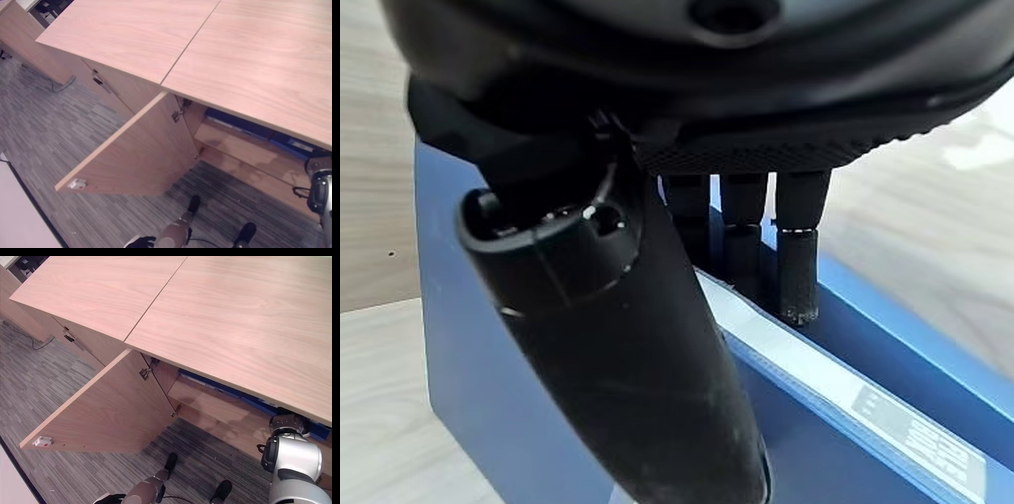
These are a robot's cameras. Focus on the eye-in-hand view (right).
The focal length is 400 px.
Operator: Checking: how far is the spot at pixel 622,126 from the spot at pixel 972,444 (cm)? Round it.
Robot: 14 cm
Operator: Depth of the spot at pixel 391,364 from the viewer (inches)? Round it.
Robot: About 13 in.
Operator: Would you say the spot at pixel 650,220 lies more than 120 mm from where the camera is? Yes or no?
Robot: No
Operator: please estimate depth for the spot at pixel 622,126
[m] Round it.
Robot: Depth: 0.06 m.
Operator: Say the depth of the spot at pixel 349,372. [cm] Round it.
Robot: It's about 31 cm away.
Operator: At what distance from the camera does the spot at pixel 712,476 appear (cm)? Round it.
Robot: Looks like 8 cm.
